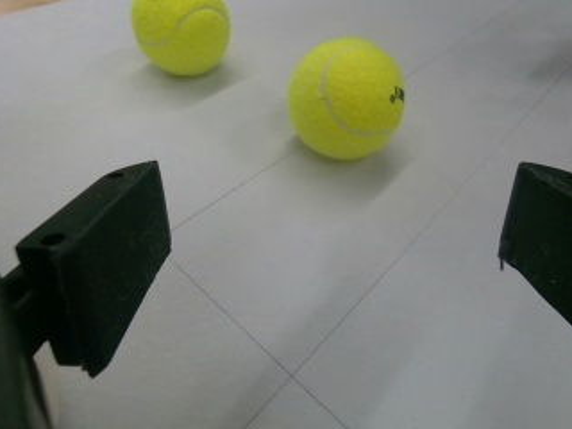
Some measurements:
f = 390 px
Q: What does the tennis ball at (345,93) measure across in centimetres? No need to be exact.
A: 6
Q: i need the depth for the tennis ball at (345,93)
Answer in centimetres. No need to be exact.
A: 19
